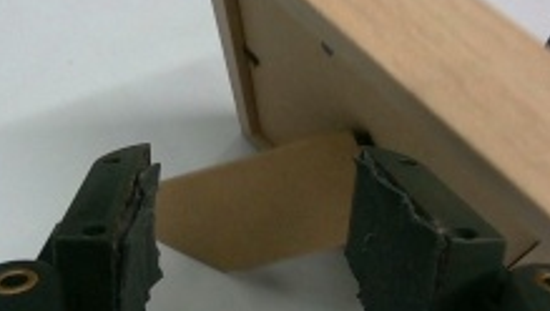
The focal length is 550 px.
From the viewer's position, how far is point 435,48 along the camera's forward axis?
0.374ft

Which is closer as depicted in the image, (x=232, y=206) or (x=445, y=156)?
(x=445, y=156)

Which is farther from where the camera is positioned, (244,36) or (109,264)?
(244,36)

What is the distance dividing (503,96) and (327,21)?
38mm

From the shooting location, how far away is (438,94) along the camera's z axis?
0.11 meters

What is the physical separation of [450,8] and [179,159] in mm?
135

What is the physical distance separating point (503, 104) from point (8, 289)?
0.09 meters

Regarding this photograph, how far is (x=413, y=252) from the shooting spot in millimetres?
84

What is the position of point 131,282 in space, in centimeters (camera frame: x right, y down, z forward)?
(-2.1, 1.9, 7.8)

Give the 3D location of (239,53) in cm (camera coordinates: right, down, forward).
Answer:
(-1.3, -3.5, 18.9)

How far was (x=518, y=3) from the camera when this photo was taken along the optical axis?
384 millimetres

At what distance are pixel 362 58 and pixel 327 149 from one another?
50 millimetres

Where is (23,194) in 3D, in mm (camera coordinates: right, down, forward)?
(-95, 15, 195)

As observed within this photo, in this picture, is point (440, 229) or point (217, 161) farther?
point (217, 161)

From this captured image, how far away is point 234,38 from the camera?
18.1 centimetres

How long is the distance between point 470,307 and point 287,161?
0.305 ft

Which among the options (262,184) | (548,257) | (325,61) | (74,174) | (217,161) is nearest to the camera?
(548,257)

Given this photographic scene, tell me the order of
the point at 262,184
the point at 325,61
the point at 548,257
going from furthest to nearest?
1. the point at 262,184
2. the point at 325,61
3. the point at 548,257

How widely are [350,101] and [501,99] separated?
0.04 metres

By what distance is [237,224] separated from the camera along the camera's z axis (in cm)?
18.1

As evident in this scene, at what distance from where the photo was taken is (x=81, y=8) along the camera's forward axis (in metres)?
0.27

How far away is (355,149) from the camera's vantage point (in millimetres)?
158

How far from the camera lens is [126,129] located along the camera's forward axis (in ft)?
0.75
